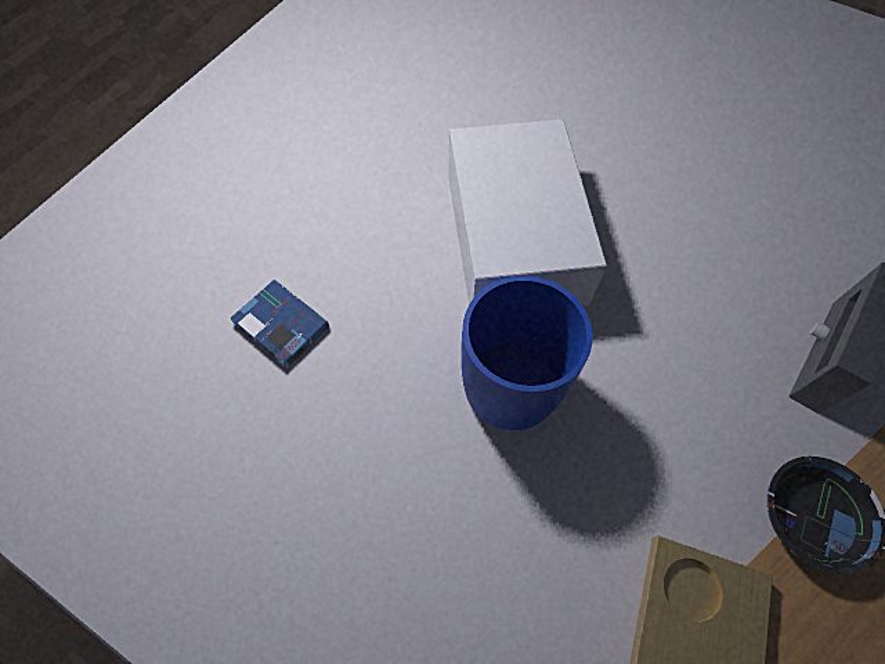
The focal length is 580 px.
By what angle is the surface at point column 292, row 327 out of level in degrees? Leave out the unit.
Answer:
0
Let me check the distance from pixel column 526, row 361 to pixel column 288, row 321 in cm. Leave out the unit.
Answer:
17.8
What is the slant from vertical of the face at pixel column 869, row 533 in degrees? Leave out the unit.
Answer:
27
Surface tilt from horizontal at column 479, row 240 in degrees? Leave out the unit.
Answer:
0
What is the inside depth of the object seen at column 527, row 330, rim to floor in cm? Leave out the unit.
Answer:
8.2
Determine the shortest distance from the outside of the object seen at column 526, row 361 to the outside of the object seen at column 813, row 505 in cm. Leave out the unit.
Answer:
14.0
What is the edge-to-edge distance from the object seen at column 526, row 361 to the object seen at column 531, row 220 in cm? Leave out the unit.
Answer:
1.9
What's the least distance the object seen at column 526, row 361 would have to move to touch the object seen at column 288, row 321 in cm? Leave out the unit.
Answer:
10.7
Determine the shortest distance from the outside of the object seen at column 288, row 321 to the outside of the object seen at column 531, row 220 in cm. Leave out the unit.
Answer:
10.7
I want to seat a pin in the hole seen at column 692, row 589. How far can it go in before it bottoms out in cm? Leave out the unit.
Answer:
0.6
